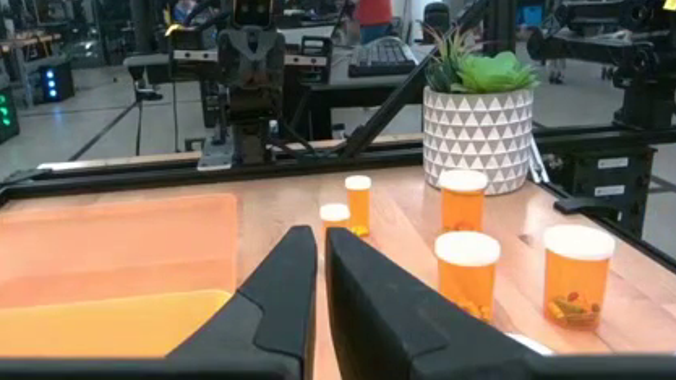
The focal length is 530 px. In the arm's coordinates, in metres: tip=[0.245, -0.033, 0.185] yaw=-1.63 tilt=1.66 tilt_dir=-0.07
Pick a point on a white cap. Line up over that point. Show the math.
White cap: pixel (466, 247)
Where the gripper would land: below the picture
Gap right in the picture ≈ 0.118 m
Gap up in the picture ≈ 0.249 m
Picture right, in the arm's axes = (cos(yaw), sin(yaw)) = (cos(-1.63), sin(-1.63)) = (-0.059, -0.998)
Picture up, in the arm's axes = (-sin(yaw), cos(yaw)) = (0.998, -0.059)
Move = gap right × picture right + gap up × picture up = 0.118 × (-0.059, -0.998) + 0.249 × (0.998, -0.059) = (0.242, -0.132) m
Goal = tip + move = (0.245, -0.033) + (0.242, -0.132) = (0.487, -0.165) m
Distance to move = √(0.242² + (-0.132)²) = 0.276 m
Lined up before the move (within 0.02 m)? 0.276 ≥ 0.02, so no
